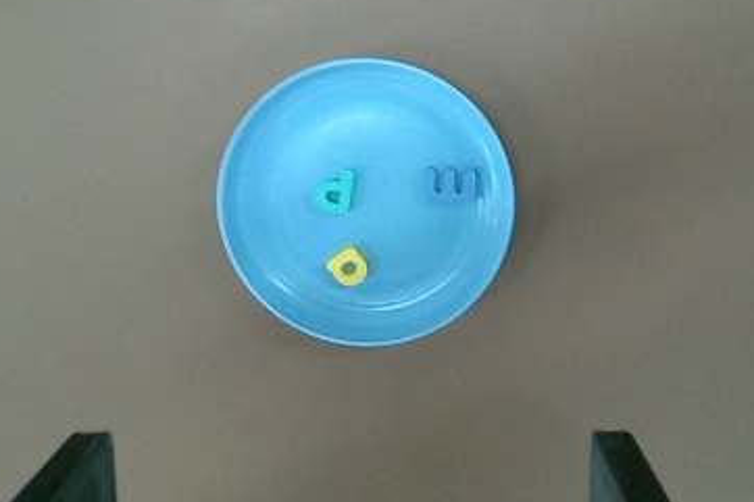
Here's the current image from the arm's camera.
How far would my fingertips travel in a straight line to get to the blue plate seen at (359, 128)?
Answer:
about 0.393 m
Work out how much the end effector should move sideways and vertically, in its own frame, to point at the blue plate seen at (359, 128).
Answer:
left by 0.022 m, up by 0.039 m
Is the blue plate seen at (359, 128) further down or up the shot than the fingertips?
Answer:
up
